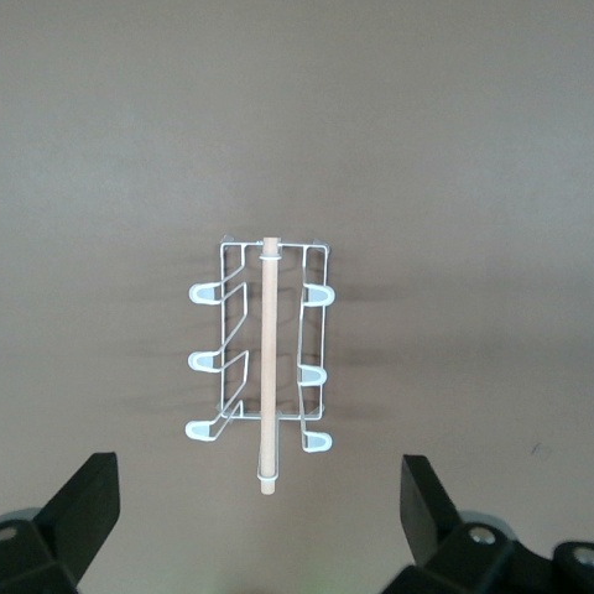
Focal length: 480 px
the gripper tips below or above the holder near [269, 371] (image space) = below
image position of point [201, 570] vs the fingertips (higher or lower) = lower
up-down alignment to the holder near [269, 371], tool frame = 27 millimeters down
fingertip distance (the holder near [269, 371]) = 281 millimeters
